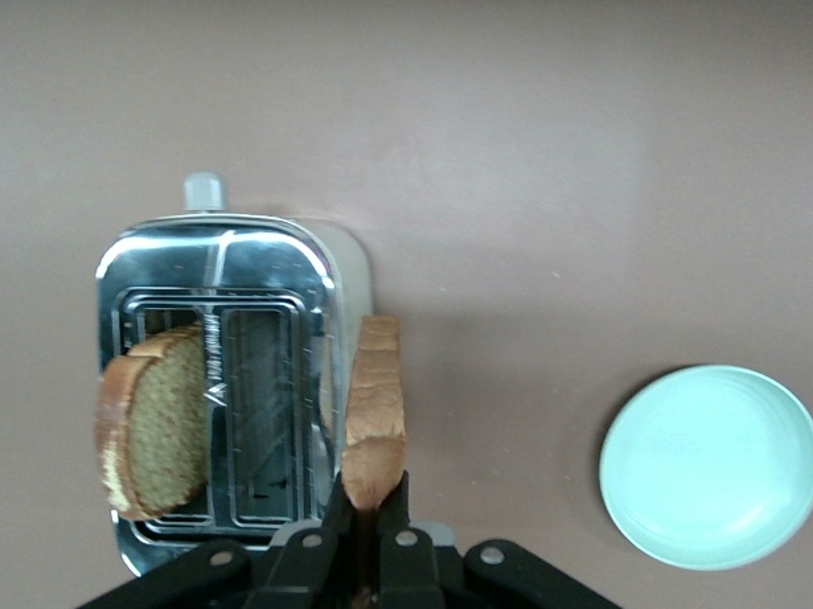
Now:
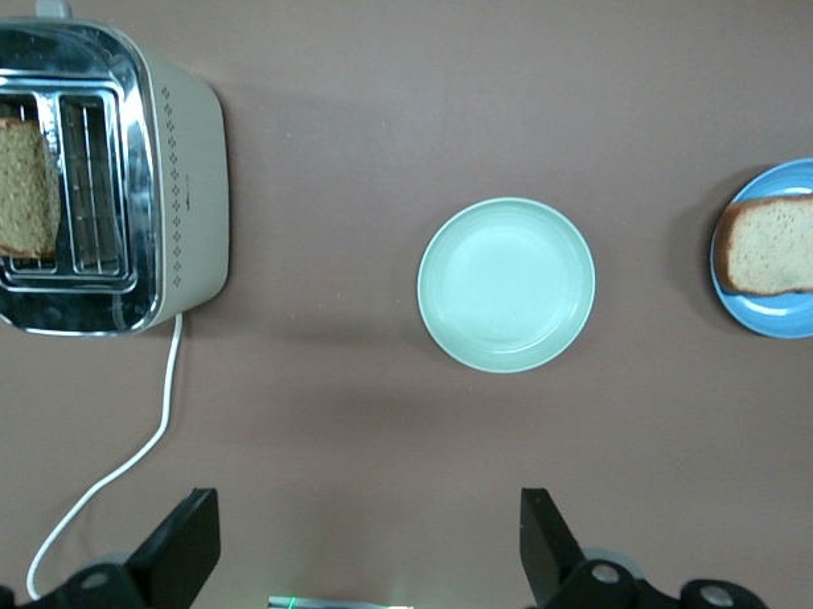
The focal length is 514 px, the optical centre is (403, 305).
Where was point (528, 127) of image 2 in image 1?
[733, 276]
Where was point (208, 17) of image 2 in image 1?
[352, 157]
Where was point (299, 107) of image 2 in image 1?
[457, 257]
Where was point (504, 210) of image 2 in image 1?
[706, 376]
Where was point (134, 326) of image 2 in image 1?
hidden
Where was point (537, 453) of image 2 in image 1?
out of view
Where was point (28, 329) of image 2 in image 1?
hidden
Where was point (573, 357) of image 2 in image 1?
[784, 544]
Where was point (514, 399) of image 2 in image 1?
[709, 593]
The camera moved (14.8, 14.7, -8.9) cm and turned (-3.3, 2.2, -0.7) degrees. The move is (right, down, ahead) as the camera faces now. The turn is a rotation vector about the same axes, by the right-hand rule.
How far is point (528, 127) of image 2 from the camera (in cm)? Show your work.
Same point in image 1: (733, 276)
Lens distortion: small
Corrected for the turn = (733, 276) rotated by (3.3, -2.2, 0.7) degrees = (708, 251)
Disparity in x = 708 - 528 = 180 px
Pixels from centre = 708 - 403 = 305 px
Depth = (focal length * move right - pixels from centre * move ahead) / disparity = (514 * 14.8 - 305 * (-8.9)) / 180 = (7607.2 - (-2714.5)) / 180 = 10321.7 / 180 = 57.3 cm
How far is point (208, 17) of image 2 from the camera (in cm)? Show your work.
Same point in image 1: (352, 157)
Lens distortion: small
Corrected for the turn = (352, 157) rotated by (3.3, -2.2, 0.7) degrees = (333, 123)
Disparity in x = 333 - 208 = 125 px
Pixels from centre = 333 - 403 = -70 px
Depth = (focal length * move right - pixels from centre * move ahead) / disparity = (514 * 14.8 - (-70) * (-8.9)) / 125 = (7607.2 - 623) / 125 = 6984.2 / 125 = 55.9 cm
